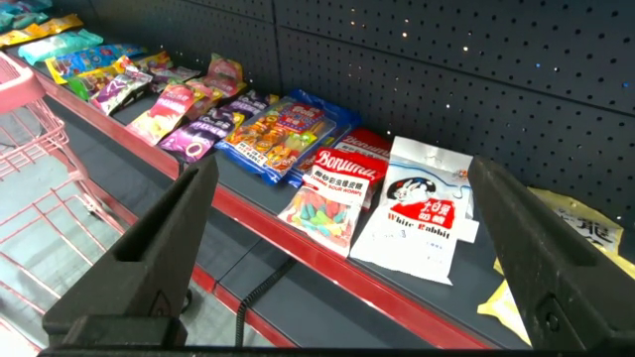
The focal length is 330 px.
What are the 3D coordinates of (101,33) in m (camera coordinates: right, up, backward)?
(-0.754, 0.509, -1.131)

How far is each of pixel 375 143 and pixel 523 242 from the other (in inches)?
21.35

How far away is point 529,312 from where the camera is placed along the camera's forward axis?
0.09 meters

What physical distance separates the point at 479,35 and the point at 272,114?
1.261 ft

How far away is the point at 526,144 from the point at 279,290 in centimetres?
65.4

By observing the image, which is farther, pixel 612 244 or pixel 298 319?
pixel 298 319

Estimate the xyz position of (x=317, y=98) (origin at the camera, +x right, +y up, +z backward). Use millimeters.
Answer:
(-2, 168, -680)

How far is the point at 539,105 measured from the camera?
47.4 centimetres

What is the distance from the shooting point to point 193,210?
105mm

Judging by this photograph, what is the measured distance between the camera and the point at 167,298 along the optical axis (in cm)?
8.6

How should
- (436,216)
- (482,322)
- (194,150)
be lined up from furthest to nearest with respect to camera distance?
(194,150)
(436,216)
(482,322)

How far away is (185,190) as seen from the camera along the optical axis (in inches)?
4.16

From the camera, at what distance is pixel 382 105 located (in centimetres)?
63.1

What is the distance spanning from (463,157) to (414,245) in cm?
16.6

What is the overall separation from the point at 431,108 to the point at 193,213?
54.0cm

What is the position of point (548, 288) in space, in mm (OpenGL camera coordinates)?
(56, -27, -81)

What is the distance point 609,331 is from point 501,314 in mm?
390

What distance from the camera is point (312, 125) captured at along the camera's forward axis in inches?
24.89

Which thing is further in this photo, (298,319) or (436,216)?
(298,319)

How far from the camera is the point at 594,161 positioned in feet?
1.57

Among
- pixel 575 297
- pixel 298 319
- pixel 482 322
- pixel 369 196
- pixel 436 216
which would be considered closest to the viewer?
pixel 575 297

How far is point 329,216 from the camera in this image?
1.610ft

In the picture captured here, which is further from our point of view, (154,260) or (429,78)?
(429,78)
